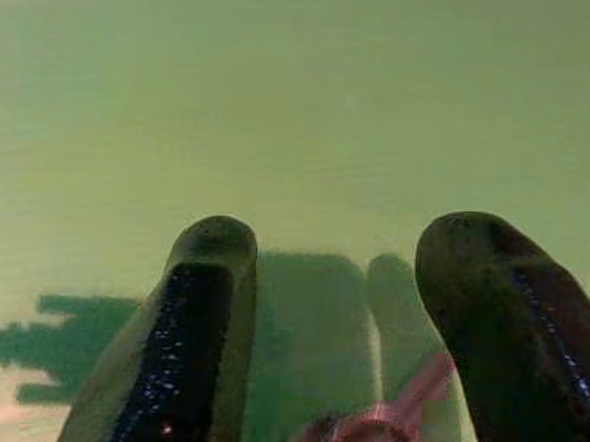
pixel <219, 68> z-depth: 16.8 centimeters
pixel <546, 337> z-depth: 6.6 centimeters
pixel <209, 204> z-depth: 14.5 centimeters
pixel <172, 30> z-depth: 17.1 centimeters
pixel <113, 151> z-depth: 14.7 centimeters
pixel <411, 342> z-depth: 13.9 centimeters
